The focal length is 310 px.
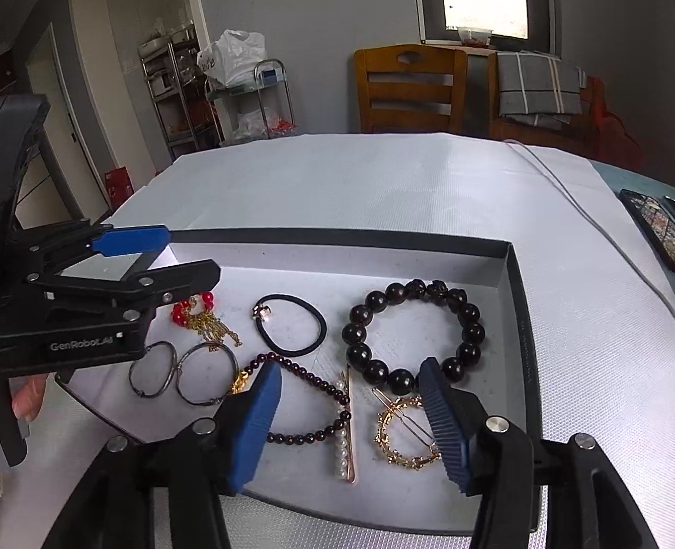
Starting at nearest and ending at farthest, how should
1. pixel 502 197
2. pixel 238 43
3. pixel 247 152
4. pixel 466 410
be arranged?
pixel 466 410, pixel 502 197, pixel 247 152, pixel 238 43

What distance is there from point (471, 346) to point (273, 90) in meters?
1.231

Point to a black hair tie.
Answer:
(290, 325)

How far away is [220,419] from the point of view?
0.079 m

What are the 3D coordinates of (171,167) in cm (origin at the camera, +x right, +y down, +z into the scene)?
(-34.5, -22.5, 55.0)

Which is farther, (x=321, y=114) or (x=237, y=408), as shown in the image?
(x=321, y=114)

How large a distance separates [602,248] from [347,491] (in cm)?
29.8

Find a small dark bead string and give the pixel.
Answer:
(300,398)

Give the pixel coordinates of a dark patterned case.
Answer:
[662, 229]

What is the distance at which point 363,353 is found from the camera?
167 mm

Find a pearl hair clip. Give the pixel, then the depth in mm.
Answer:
(344, 438), 142 mm

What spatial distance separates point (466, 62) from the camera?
30.46 inches

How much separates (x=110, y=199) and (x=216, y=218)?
2.184 m

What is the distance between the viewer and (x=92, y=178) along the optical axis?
2.314m

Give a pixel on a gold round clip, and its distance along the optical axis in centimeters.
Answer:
[404,437], 13.9 centimeters

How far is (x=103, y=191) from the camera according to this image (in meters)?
1.937

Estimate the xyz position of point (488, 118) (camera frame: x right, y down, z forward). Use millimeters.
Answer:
(517, -553, 885)

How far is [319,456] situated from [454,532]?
7.9 cm

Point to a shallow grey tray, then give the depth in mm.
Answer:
(514, 283), 163 mm

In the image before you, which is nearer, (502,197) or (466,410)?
(466,410)

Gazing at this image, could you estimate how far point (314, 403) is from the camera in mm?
161

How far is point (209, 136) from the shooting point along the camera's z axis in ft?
7.374

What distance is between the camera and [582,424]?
120 millimetres
